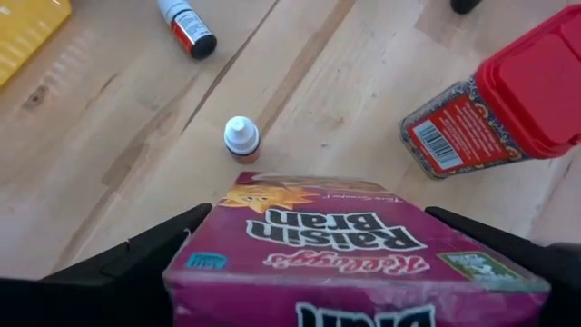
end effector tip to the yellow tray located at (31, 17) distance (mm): 190
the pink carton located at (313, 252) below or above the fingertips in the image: below
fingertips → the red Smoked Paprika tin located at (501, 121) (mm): 84
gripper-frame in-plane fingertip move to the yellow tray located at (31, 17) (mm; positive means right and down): (-154, -77)
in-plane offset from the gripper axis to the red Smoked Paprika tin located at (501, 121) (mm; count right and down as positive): (75, -32)
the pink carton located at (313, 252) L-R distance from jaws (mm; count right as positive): -5
